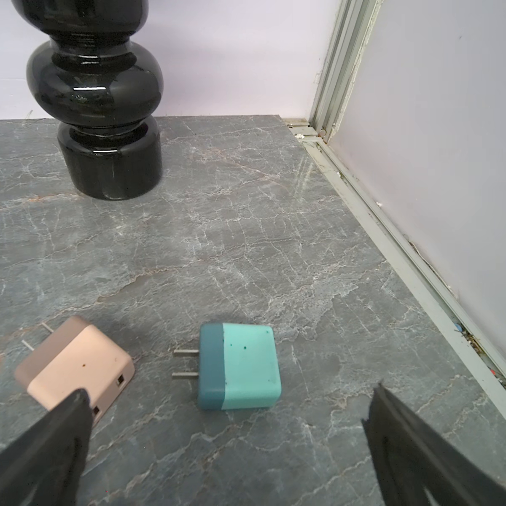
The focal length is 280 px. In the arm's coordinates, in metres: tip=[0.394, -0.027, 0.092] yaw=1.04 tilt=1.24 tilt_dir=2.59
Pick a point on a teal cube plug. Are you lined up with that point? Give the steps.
Teal cube plug: at (238, 365)
Where the gripper would land if it went straight down: (213, 462)
Gap right in the picture ≈ 0.012 m
Gap up in the picture ≈ 0.039 m
Picture right, in the arm's axes = (cos(yaw), sin(yaw)) = (cos(1.04), sin(1.04)) = (0.506, 0.862)
Picture up, in the arm's axes = (-sin(yaw), cos(yaw)) = (-0.862, 0.506)
Move = gap right × picture right + gap up × picture up = 0.012 × (0.506, 0.862) + 0.039 × (-0.862, 0.506) = (-0.028, 0.030) m
Target = tip + move = (0.394, -0.027) + (-0.028, 0.030) = (0.366, 0.003) m
Distance to move = √((-0.028)² + 0.030²) = 0.041 m
Lined up (within 0.02 m)? 0.041 ≥ 0.02, so no
